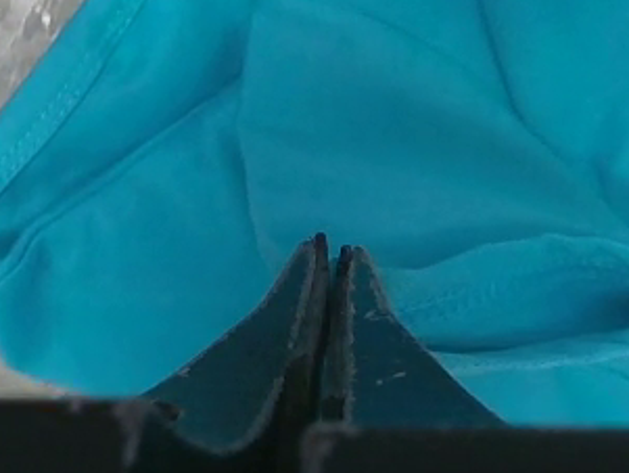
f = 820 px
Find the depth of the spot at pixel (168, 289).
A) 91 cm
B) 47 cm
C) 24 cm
C)
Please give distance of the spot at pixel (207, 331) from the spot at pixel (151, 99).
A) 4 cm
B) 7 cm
B)
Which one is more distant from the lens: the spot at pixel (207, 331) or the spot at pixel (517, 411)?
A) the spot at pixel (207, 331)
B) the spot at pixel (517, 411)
B)
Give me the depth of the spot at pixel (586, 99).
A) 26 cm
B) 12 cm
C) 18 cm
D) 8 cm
A)
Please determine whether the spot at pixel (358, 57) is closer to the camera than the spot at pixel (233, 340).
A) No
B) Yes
A)
